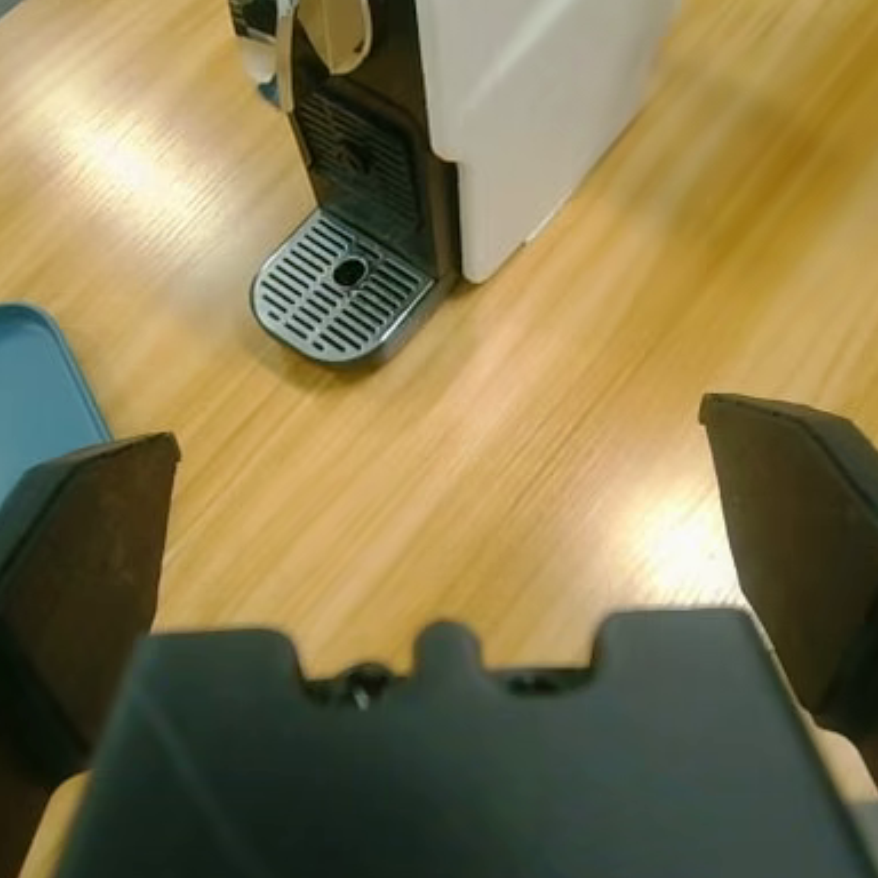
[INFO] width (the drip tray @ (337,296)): 8.7 centimeters
